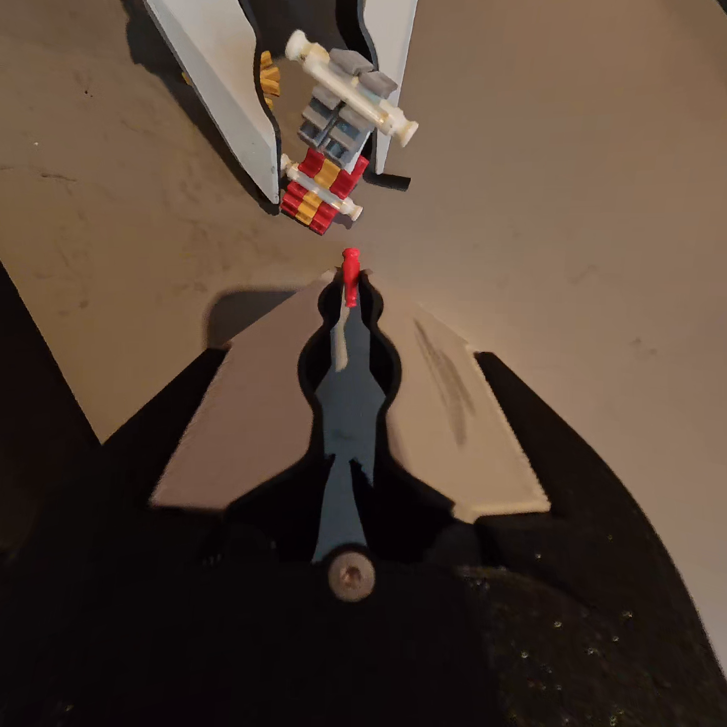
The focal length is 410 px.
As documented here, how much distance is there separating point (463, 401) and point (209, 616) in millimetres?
56

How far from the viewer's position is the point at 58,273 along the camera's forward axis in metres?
0.150

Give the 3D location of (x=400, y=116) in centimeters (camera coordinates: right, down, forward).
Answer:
(0.8, -5.6, 8.6)

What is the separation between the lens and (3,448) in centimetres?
12.9

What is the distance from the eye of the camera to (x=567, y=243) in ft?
0.516

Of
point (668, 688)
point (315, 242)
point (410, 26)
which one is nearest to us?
point (668, 688)

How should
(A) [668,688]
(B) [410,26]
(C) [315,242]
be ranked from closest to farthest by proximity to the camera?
(A) [668,688] < (B) [410,26] < (C) [315,242]

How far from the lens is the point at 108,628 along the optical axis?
0.163ft

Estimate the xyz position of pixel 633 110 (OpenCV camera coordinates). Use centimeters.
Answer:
(11.1, -10.5, 15.8)

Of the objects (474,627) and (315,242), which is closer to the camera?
(474,627)

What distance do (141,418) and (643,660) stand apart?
0.082 meters

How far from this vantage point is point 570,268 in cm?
15.7

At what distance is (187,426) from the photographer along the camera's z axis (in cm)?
7.7

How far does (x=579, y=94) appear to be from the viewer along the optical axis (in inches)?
6.21

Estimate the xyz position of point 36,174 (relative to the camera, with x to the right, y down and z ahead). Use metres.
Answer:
(-0.129, -0.075, 0.149)

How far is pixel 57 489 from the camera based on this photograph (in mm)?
133

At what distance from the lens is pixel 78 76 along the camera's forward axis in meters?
0.150

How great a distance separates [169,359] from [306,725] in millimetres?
132

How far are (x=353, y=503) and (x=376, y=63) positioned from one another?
5.85 inches

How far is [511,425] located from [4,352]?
16.2cm

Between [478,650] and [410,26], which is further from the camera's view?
[410,26]
